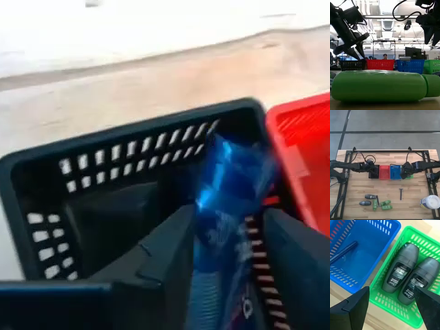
the black basket at column 36, row 169 distance (gripper tips) (metres) = 0.077
